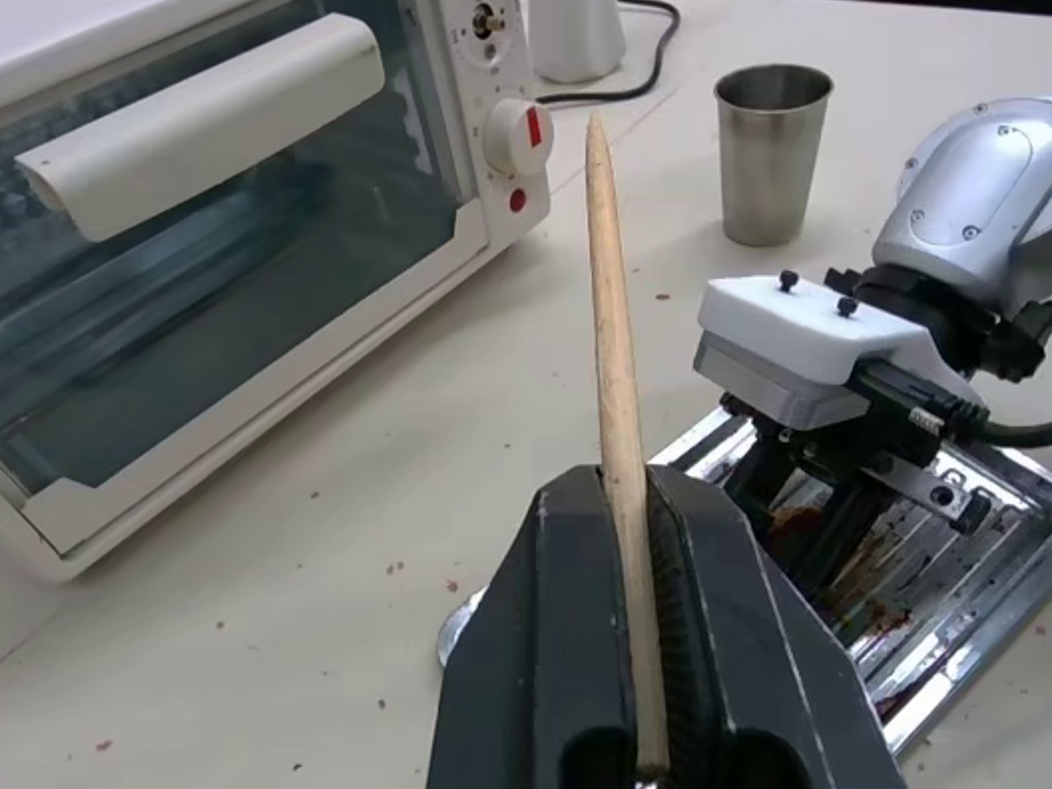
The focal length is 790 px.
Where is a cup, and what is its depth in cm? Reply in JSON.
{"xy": [776, 164], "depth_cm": 42.1}
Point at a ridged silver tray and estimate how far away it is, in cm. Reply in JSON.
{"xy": [931, 600], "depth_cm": 27.7}
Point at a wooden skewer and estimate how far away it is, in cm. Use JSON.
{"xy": [616, 371], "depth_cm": 10.8}
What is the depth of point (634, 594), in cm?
8.2
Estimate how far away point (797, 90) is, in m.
0.434
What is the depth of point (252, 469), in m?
0.389
